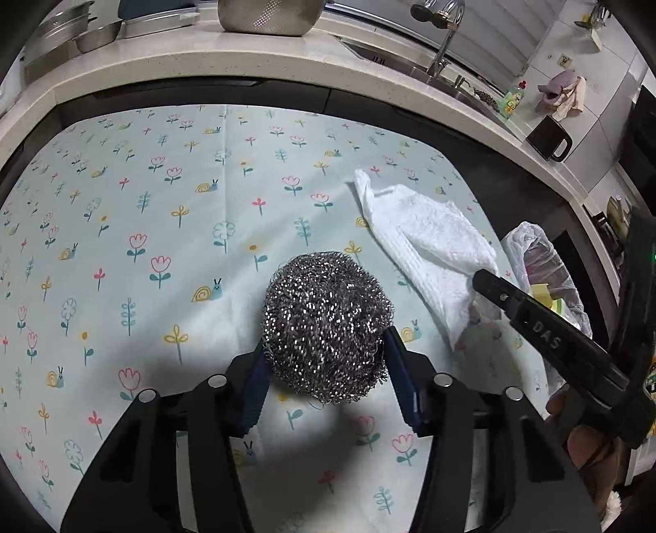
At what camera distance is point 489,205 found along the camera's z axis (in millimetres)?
644

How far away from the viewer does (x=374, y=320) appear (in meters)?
0.113

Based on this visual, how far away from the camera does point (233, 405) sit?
2.71 inches

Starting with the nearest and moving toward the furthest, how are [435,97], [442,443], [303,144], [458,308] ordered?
[442,443] < [458,308] < [303,144] < [435,97]

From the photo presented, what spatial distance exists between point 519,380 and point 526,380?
14 millimetres

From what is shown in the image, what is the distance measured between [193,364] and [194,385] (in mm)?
12

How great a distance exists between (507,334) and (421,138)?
0.385 meters

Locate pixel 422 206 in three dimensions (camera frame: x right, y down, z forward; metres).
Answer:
(0.089, -0.057, 0.226)

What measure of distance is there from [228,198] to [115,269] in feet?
0.342

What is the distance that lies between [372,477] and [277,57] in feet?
1.469

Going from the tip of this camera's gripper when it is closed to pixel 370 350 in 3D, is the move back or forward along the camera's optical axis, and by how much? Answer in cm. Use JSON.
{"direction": "back", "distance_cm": 2.2}

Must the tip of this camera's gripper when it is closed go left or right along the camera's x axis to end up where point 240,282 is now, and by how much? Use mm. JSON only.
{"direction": "left", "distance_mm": 55}

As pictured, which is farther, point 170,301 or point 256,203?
point 256,203

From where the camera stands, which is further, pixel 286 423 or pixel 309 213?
pixel 309 213

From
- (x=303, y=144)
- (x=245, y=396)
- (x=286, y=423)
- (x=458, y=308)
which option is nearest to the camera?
(x=245, y=396)

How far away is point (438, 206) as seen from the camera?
229 mm

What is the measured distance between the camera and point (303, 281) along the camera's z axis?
113 millimetres

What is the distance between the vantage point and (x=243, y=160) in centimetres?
21.1

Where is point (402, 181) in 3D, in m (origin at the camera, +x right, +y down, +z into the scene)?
(0.082, -0.095, 0.263)

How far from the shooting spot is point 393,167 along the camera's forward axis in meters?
0.272

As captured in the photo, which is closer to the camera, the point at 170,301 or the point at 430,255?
the point at 170,301

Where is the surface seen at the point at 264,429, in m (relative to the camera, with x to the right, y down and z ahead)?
(-0.035, 0.087, 0.111)

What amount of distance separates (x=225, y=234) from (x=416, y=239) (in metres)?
0.155

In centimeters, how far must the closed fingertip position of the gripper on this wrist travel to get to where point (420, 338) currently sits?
7.6

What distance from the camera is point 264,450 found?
105mm

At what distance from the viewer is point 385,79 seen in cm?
30.6

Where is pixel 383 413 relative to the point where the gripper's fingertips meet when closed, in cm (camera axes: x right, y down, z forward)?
(3.3, 5.5, 0.2)
